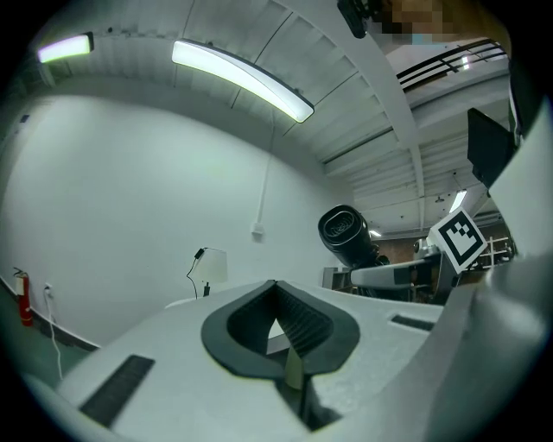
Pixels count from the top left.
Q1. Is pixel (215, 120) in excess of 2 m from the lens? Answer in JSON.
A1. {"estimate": false}

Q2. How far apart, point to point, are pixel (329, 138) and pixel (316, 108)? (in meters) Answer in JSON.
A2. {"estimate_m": 0.47}

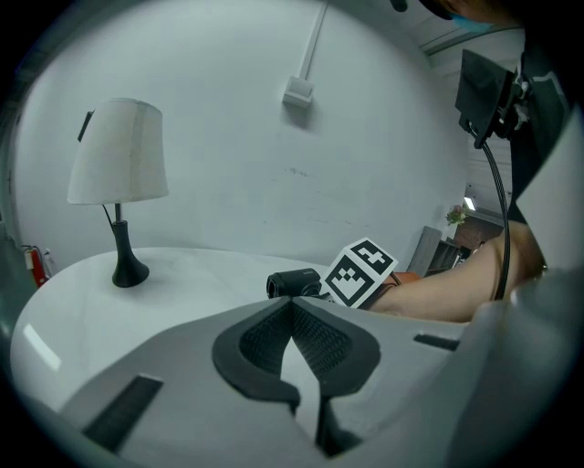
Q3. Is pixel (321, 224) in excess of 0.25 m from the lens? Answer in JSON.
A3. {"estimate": true}

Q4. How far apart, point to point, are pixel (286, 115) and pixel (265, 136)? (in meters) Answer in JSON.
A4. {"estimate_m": 0.10}

